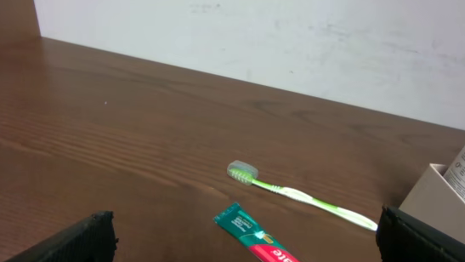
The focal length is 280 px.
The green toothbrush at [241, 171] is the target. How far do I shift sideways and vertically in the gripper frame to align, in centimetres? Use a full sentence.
To line the gripper up with the green toothbrush at [241, 171] in its own frame, it should move 0.2 centimetres to the right and 13.7 centimetres down.

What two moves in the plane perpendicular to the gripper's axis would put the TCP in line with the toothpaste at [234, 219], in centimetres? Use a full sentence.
The in-plane displacement from the gripper axis to the toothpaste at [234, 219] amounts to 0.6 centimetres to the left and 14.5 centimetres down.

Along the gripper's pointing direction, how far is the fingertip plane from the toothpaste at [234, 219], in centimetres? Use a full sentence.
Ignoring sideways offset, the toothpaste at [234, 219] is ahead of the fingertips along the gripper's axis by 14.7 centimetres.

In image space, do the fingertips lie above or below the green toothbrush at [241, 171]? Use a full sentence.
The fingertips appear below the green toothbrush at [241, 171] in the photo.

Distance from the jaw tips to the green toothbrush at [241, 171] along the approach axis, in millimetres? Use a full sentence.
Projected onto the approach axis, the distance from the fingertips to the green toothbrush at [241, 171] comes to 222 millimetres.

